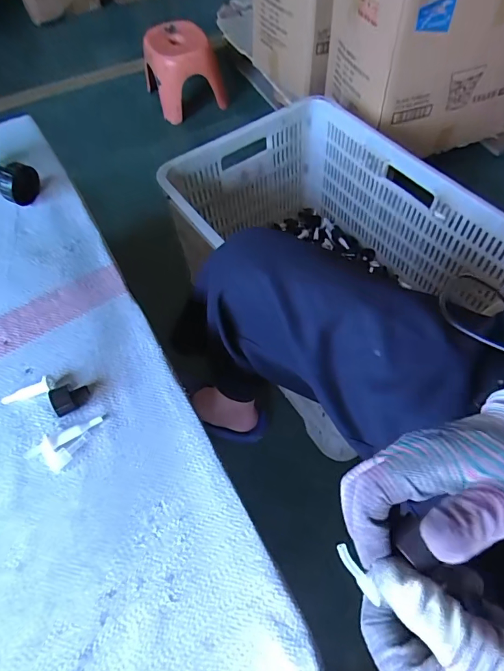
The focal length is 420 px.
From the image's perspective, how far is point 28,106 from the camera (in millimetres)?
2065

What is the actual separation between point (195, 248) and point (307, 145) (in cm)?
42.8

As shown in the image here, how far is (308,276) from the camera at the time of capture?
1.388 ft

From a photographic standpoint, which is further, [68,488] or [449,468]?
[68,488]

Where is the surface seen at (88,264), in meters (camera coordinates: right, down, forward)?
(-0.221, -0.096, 0.567)

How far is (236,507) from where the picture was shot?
0.39 metres

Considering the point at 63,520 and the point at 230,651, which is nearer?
the point at 230,651

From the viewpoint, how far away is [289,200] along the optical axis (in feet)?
3.76

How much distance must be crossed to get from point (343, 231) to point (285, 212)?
169 millimetres

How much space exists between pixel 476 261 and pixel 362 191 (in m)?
0.33

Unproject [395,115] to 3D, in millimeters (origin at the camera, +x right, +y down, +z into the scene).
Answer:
(344, -529, 1011)

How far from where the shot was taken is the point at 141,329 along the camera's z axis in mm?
505

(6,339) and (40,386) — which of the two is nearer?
(40,386)

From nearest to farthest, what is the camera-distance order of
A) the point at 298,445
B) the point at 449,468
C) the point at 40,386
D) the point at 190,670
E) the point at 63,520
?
the point at 449,468 → the point at 190,670 → the point at 63,520 → the point at 40,386 → the point at 298,445

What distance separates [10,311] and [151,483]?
0.30 metres

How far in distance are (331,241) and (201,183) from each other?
1.272ft

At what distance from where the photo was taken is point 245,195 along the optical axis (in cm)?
102.9

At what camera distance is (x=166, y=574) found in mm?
364

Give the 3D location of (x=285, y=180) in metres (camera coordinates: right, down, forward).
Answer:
(0.087, -0.405, 1.096)

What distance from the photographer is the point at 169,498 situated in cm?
39.8

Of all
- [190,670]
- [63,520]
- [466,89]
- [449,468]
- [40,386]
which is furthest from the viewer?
[466,89]

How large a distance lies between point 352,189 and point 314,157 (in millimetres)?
161

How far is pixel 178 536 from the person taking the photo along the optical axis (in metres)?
0.38
